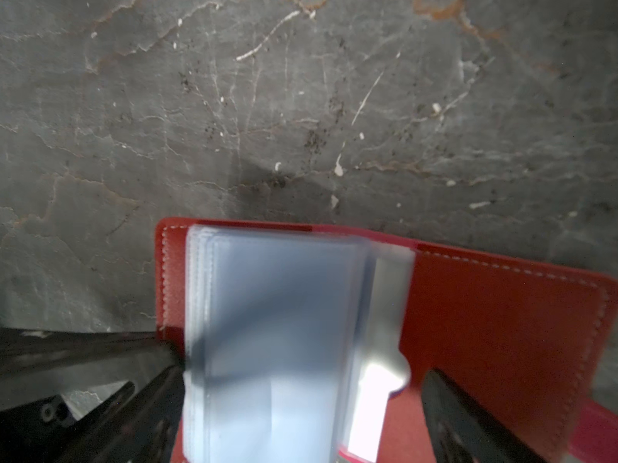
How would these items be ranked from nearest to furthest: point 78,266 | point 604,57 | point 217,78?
1. point 604,57
2. point 217,78
3. point 78,266

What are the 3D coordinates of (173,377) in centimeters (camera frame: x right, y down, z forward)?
(-4.4, 4.4, 8.3)

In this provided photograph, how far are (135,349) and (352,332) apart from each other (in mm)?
80

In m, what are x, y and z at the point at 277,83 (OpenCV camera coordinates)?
(-0.014, -0.060, 0.113)

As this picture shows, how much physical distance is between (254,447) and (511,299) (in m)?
0.110

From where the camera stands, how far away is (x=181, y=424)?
0.081m

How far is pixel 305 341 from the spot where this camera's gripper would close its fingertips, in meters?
0.012

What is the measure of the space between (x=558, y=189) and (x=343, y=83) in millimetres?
82

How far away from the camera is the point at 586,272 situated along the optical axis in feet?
0.271

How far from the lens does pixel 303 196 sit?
0.384 ft

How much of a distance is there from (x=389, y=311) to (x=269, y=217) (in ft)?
0.215

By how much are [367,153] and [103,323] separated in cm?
20.7

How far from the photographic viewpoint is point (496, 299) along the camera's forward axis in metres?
0.089

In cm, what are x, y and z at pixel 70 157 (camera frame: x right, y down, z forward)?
(-15.5, -4.5, 16.8)

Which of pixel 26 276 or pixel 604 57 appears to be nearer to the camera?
pixel 604 57

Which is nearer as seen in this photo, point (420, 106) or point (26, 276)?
point (420, 106)

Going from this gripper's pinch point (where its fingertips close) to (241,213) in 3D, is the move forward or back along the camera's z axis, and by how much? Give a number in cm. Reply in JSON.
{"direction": "forward", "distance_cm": 3.5}

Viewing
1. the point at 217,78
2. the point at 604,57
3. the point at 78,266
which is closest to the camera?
the point at 604,57

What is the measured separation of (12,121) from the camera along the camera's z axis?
0.185 meters

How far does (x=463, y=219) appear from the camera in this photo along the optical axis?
0.318 feet

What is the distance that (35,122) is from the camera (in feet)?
0.577

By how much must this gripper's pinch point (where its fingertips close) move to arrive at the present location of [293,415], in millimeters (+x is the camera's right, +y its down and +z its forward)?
(-4, 19, 10)

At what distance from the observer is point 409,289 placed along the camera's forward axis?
0.320ft

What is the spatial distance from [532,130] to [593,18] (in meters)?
0.030

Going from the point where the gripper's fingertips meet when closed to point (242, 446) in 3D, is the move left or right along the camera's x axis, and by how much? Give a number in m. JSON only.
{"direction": "left", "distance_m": 0.024}

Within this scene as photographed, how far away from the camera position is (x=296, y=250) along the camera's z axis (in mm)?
92
